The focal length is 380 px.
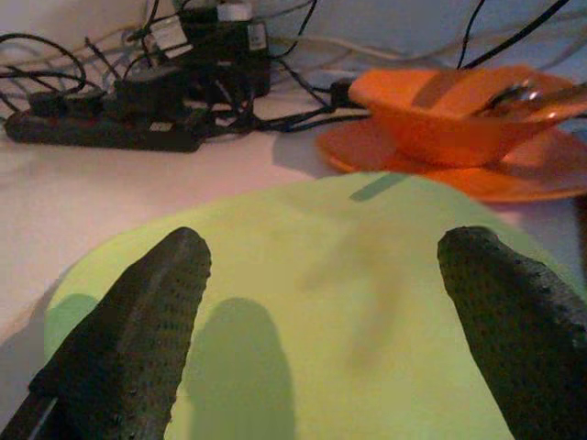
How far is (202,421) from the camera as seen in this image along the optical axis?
0.125 meters

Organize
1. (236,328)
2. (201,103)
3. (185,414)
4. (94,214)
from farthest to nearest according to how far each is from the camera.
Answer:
(201,103) → (94,214) → (236,328) → (185,414)

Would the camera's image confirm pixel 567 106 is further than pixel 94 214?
No

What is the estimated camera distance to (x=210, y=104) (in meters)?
0.473

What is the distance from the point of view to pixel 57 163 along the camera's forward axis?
1.245 feet

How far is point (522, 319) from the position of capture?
67 millimetres

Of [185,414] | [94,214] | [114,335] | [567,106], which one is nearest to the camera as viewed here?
[114,335]

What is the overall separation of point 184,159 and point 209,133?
0.050 m

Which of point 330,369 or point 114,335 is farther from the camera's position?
point 330,369

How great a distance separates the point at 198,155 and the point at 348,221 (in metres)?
0.207

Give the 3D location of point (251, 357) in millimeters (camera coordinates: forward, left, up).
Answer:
(147, 17, -54)

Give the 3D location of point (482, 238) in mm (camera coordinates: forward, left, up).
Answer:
(88, -45, -4)

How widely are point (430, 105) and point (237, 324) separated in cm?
30.9

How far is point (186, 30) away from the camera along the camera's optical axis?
51.5 centimetres

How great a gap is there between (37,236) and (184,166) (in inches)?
5.36

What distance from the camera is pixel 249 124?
16.77 inches

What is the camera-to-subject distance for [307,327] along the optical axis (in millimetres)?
159

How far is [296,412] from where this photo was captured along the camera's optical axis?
0.419 feet

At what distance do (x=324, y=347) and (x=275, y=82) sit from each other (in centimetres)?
50.9

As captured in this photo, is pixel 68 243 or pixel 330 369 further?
pixel 68 243

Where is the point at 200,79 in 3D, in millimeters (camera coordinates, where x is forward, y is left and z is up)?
(451, 114, 174)

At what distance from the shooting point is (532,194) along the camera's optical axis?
24.8cm

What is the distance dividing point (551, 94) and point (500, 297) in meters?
0.222
